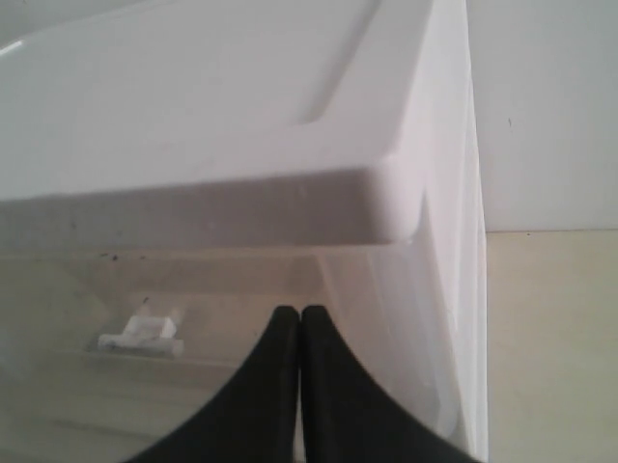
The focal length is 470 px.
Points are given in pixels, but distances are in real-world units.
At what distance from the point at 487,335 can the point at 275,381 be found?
277 millimetres

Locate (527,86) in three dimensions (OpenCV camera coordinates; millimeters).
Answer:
(145, -83, 318)

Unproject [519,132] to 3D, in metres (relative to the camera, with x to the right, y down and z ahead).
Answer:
(0.150, -0.056, 0.340)

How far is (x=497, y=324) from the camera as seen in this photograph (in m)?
0.325

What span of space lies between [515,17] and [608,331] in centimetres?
20.2

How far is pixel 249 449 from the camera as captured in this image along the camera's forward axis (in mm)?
61

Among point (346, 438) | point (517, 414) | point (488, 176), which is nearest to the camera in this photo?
point (346, 438)

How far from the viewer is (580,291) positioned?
0.329 metres

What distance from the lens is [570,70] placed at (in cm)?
30.4

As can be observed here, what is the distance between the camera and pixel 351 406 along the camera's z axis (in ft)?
0.241

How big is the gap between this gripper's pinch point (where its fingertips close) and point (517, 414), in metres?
0.211

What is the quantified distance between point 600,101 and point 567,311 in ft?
0.455

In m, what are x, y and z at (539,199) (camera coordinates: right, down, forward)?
(0.178, -0.010, 0.370)

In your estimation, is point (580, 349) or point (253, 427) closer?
point (253, 427)

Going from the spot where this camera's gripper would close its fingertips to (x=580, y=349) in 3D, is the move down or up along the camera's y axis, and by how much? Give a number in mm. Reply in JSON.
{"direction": "down", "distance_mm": 53}

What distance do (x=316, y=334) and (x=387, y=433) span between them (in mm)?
34

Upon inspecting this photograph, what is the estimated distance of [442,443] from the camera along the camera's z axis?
0.209 feet

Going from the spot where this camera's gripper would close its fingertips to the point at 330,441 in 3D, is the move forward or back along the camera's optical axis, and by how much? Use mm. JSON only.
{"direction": "back", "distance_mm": 57}

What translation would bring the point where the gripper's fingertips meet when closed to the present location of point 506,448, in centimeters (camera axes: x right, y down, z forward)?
(10.8, 9.6, 13.9)

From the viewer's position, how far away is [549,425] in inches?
10.36

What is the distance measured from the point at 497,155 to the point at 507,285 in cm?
9.6

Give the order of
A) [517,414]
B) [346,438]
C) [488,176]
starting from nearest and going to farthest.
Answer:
[346,438], [517,414], [488,176]

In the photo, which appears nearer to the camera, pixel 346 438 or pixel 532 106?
pixel 346 438

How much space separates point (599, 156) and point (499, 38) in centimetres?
11.3

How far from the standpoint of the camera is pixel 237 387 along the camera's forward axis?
0.079 metres

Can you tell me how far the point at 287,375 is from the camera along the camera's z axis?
84mm

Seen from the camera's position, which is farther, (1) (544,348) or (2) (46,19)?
(2) (46,19)
